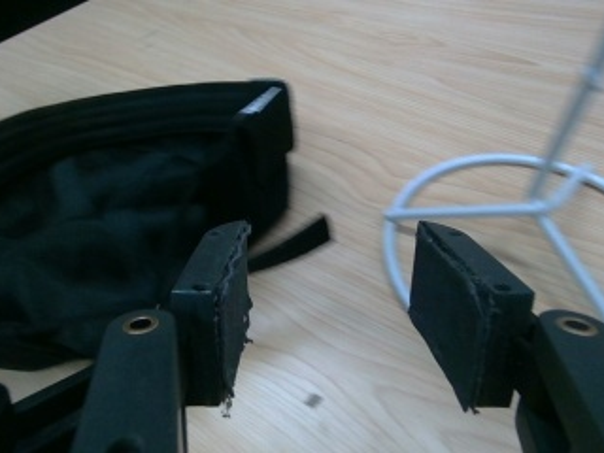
### Locate the strap with one point.
(x=293, y=242)

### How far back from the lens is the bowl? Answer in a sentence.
No bowl in view, so I can't say.

